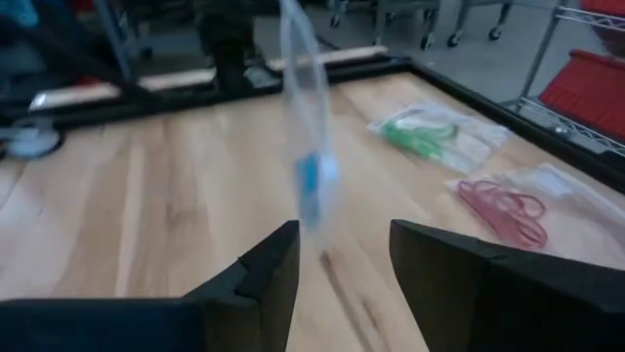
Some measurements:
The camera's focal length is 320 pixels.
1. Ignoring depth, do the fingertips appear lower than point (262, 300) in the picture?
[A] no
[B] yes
A
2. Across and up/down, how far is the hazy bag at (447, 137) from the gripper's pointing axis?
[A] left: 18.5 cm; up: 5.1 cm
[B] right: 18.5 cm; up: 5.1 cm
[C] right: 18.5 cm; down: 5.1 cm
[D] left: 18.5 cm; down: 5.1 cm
C
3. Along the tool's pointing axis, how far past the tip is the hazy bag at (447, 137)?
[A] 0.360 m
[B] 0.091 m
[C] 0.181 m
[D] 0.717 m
A
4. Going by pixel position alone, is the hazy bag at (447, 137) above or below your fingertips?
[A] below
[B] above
B
